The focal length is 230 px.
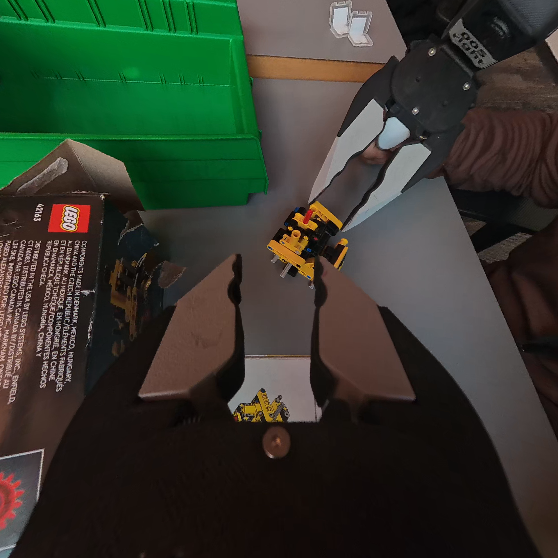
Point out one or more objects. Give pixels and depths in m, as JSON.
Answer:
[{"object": "green bin", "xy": [121, 105], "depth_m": 0.280}, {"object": "model", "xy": [306, 241], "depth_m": 0.219}, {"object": "torn lego box", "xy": [60, 286], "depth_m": 0.100}]

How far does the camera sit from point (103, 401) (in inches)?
2.41

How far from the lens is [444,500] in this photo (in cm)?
4.2

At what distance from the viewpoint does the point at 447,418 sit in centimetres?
5.8

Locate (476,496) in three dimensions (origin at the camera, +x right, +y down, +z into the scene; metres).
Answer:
(0.038, 0.042, 0.045)

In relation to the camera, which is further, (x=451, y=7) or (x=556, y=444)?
(x=451, y=7)

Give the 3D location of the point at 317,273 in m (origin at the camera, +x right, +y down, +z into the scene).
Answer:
(0.020, -0.003, 0.123)

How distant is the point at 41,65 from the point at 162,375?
407 mm

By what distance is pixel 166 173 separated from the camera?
7.69 inches

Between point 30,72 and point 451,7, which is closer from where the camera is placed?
point 30,72

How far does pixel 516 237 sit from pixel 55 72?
6.246 feet

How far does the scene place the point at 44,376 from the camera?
9.0 centimetres

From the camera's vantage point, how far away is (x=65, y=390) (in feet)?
0.30

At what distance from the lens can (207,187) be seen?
8.80 inches

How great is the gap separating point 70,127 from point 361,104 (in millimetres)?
310

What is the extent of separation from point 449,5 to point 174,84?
78.1cm

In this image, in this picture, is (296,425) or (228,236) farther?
(228,236)

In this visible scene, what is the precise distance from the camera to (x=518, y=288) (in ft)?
1.00
